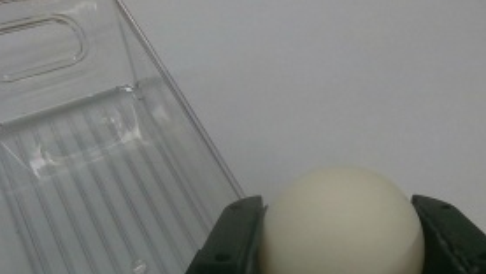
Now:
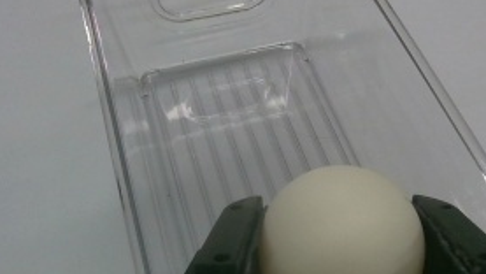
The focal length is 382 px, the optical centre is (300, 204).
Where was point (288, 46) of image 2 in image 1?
[126, 88]
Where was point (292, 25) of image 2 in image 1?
[126, 69]
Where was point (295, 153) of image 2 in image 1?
[135, 180]
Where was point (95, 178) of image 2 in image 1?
out of view
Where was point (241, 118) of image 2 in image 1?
[84, 157]
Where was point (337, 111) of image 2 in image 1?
[170, 139]
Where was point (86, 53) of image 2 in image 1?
out of view
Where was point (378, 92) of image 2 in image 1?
[205, 118]
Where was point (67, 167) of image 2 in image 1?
out of view
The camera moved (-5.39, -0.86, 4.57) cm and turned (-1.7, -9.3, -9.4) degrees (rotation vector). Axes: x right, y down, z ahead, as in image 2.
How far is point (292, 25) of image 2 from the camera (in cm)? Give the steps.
Match in image 1: (126, 69)
Lens distortion: small
With the camera's turn undone = (126, 69) rotated by (1.7, 9.3, 9.4) degrees = (218, 43)
Parallax in x = 218 − 292 = -74 px
Pixels from centre = 218 − 300 = -82 px
Depth = (focal length × move right − pixels from centre × move ahead) / parallax = (382 × (-5.39) − (-82) × 4.57) / (-74) = (-2058.98 − (-374.74)) / (-74) = -1684.24 / (-74) = 22.8 cm
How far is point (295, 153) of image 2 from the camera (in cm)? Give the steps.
Match in image 1: (135, 180)
Lens distortion: small
With the camera's turn undone = (135, 180) rotated by (1.7, 9.3, 9.4) degrees = (210, 150)
Parallax in x = 210 − 295 = -85 px
Pixels from centre = 210 − 300 = -90 px
Depth = (focal length × move right − pixels from centre × move ahead) / parallax = (382 × (-5.39) − (-90) × 4.57) / (-85) = (-2058.98 − (-411.3)) / (-85) = -1647.68 / (-85) = 19.4 cm
